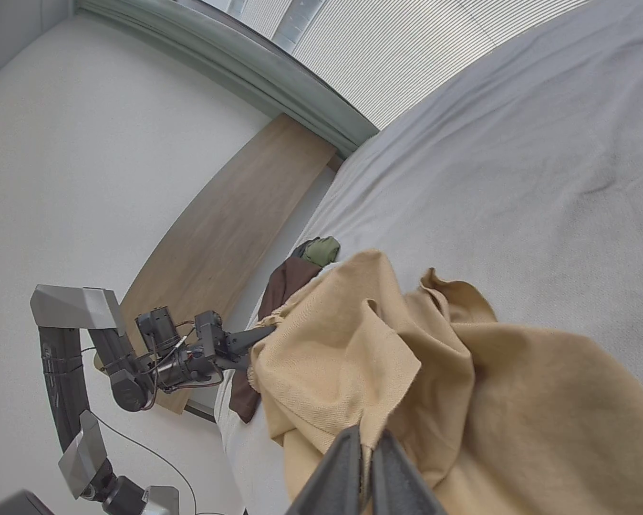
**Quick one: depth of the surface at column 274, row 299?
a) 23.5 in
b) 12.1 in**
a)

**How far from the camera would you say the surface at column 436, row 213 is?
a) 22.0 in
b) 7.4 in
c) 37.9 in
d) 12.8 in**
d)

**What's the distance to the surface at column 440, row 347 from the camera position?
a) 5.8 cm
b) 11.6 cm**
b)

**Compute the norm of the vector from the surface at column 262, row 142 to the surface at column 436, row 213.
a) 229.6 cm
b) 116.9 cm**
b)

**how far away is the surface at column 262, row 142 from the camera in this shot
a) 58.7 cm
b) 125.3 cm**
b)

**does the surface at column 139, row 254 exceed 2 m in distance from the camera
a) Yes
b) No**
b)

